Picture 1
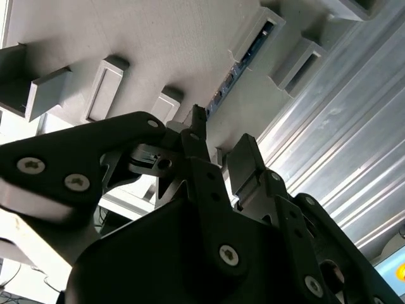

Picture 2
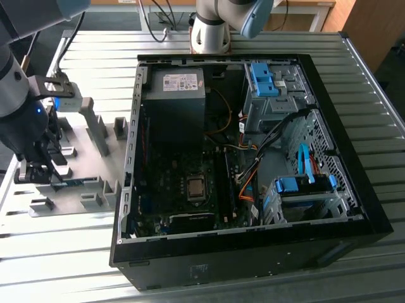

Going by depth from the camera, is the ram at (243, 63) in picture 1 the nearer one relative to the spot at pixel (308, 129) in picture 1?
Yep.
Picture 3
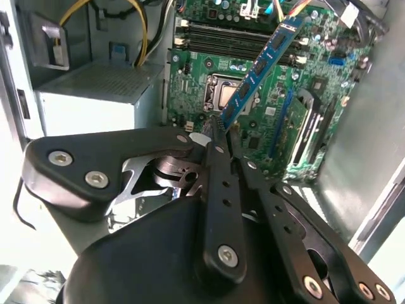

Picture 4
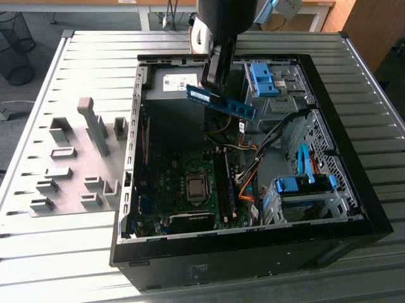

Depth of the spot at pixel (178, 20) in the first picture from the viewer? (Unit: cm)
17.2
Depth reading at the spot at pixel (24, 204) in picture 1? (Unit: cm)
6.4
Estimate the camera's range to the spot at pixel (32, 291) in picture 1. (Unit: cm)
170.6
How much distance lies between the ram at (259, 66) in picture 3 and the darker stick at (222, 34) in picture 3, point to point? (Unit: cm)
16.6
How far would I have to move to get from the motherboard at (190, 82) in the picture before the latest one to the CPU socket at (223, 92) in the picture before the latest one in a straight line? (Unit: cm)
4.7
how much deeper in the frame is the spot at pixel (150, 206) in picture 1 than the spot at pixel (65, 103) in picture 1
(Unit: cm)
6.7
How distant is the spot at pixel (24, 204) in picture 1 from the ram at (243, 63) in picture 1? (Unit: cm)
14.5
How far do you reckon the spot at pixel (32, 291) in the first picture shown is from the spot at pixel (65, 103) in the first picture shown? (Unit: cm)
209.0
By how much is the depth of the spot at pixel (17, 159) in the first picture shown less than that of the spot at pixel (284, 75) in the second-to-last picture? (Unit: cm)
25.8
